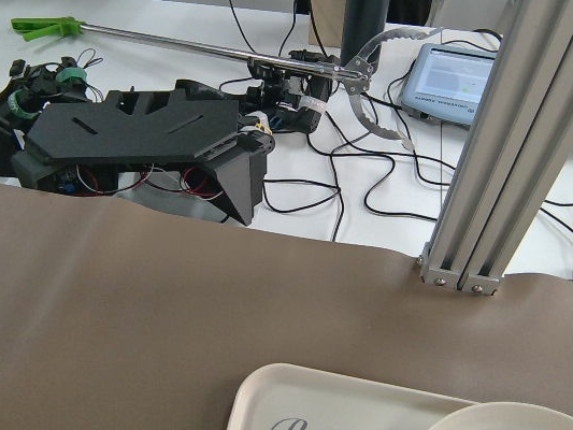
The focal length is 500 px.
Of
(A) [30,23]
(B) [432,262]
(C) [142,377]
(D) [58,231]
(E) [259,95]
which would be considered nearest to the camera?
(C) [142,377]

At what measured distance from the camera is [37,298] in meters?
0.447

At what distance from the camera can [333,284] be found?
46.1cm

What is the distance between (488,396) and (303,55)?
0.541 meters

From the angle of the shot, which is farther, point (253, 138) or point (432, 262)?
point (253, 138)

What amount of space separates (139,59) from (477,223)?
2.430 feet

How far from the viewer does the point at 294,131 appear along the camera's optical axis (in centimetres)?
77.1

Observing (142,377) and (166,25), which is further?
(166,25)

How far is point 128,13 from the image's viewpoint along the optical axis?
3.452 feet

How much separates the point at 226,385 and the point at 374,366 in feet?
0.394

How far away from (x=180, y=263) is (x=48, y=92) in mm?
360

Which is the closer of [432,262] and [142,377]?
[142,377]

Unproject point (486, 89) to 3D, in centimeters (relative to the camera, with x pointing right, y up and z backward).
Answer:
(13.4, 8.4, -33.5)

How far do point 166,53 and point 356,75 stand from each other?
431mm

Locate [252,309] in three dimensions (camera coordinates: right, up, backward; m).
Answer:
(-0.031, -0.083, -0.443)

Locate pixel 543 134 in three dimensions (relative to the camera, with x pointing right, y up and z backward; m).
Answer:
(0.170, 0.053, -0.331)

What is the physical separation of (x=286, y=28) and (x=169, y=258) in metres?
0.686

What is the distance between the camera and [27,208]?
0.520 meters

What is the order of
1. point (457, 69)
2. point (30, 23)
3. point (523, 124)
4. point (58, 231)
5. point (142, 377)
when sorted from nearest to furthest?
point (523, 124) < point (142, 377) < point (58, 231) < point (457, 69) < point (30, 23)

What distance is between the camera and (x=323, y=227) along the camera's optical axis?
64.8 cm

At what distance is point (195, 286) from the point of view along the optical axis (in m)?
0.458

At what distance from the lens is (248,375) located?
388 mm

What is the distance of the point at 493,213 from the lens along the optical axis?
0.387 meters
